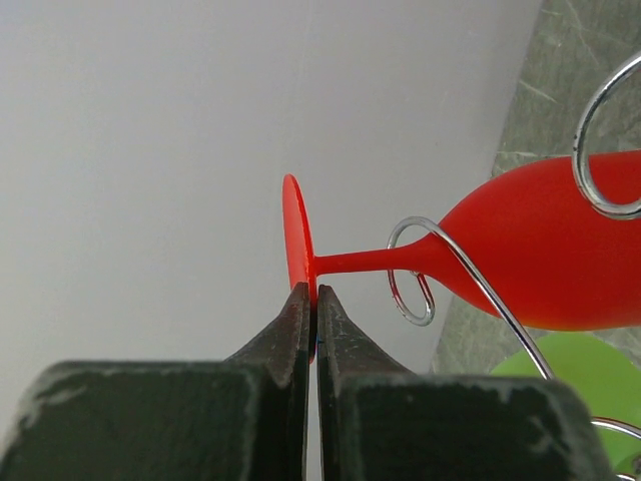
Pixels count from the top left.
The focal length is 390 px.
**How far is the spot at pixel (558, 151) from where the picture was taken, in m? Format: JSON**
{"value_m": 0.455}

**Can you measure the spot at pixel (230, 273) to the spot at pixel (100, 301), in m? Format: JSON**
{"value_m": 0.139}

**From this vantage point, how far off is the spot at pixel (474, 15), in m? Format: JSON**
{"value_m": 0.447}

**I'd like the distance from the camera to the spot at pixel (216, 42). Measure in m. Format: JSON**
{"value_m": 0.361}

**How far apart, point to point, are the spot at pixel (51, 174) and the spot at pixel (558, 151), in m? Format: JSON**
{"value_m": 0.536}

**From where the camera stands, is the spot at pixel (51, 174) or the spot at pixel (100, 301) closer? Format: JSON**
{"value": "spot at pixel (51, 174)"}

